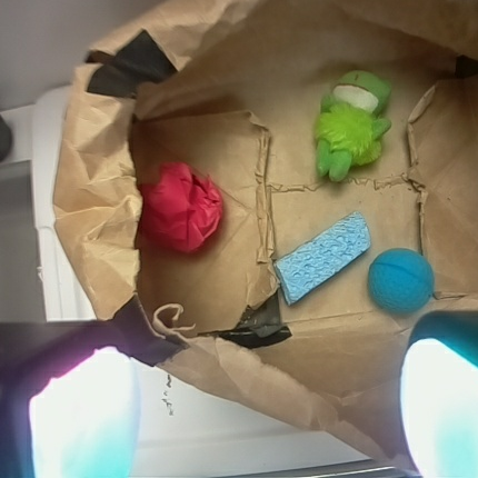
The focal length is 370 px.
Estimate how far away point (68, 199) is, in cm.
16.1
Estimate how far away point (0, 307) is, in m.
0.30
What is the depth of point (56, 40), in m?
0.23
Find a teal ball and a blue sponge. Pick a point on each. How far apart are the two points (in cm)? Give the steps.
Teal ball: at (400, 280), depth ≈ 22.0 cm
Blue sponge: at (324, 258), depth ≈ 23.5 cm
Difference across the image ≈ 4.6 cm
Depth difference = 23.5 - 22.0 = 1.5 cm
Straight-line distance = √(difference across the image² + depth difference²) = √(4.6² + 1.5²) = 4.8 cm
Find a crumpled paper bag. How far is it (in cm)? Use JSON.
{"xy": [109, 166], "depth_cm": 16.2}
